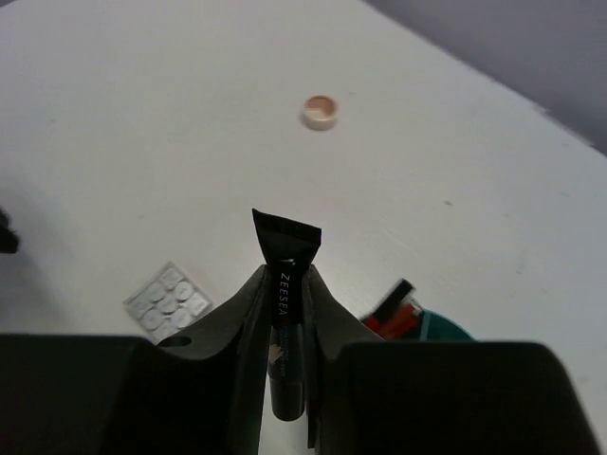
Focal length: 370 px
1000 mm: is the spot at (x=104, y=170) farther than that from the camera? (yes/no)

no

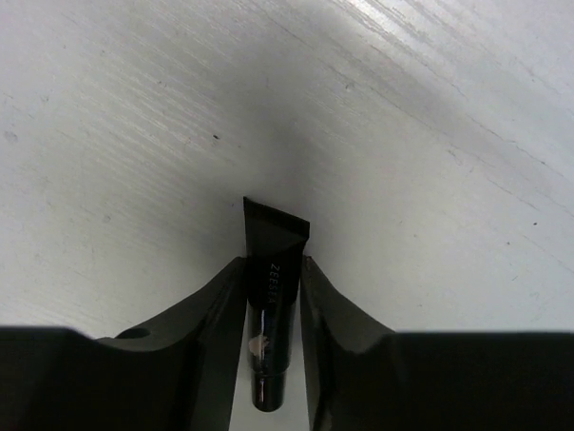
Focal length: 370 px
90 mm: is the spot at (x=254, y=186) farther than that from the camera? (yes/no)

yes

